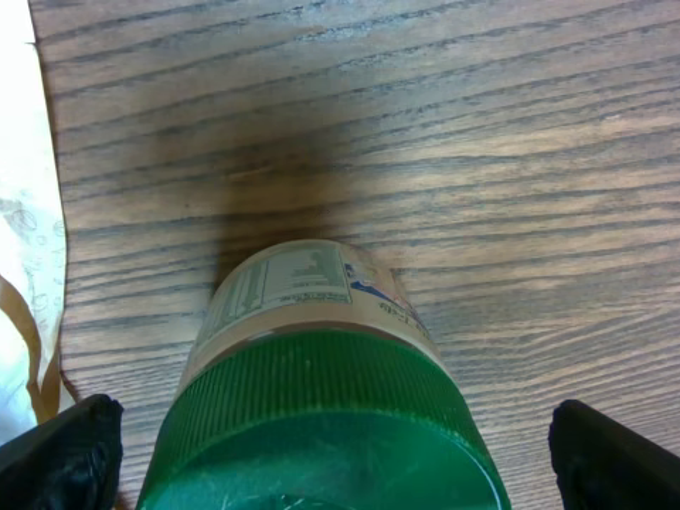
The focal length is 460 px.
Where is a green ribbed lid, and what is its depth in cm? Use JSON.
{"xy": [323, 424], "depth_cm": 6.9}
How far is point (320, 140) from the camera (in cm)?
13.6
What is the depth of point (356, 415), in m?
0.07
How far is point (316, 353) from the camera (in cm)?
8.1
